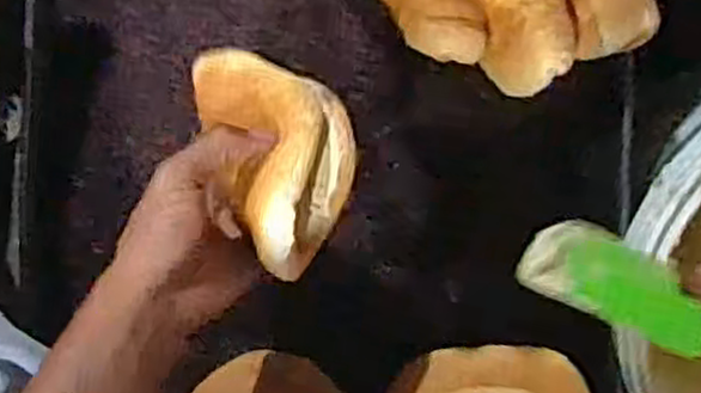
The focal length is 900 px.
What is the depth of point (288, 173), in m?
0.483
